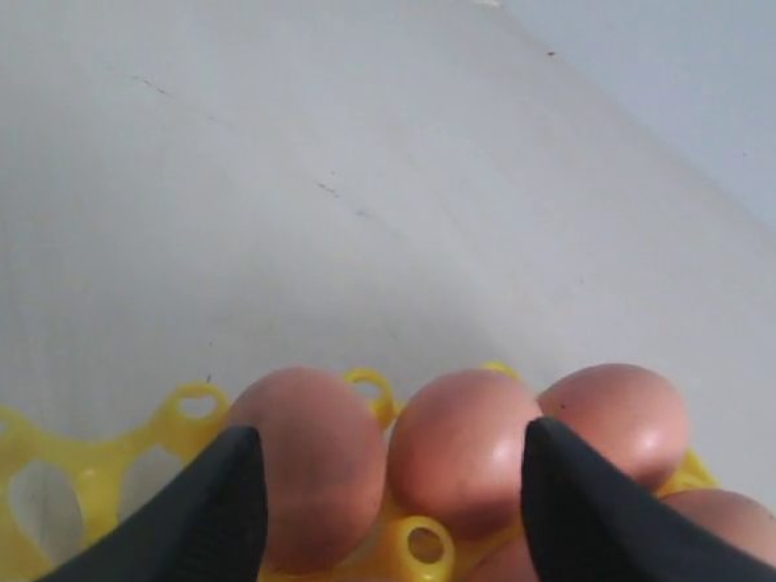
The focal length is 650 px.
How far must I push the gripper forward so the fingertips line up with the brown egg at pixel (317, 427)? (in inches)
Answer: 1.0 in
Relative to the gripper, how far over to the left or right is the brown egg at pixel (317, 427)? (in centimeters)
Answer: 1.6 cm to the left
